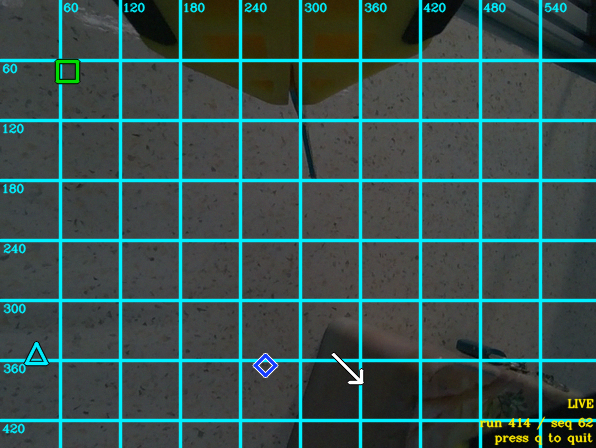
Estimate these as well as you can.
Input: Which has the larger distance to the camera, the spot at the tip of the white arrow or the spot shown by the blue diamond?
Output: the spot shown by the blue diamond
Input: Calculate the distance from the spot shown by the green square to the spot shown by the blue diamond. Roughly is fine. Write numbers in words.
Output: eighteen centimetres
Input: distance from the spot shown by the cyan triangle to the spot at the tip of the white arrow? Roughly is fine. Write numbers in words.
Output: fifteen centimetres
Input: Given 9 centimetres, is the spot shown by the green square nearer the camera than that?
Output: no
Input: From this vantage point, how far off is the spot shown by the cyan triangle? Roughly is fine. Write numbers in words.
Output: sixteen centimetres
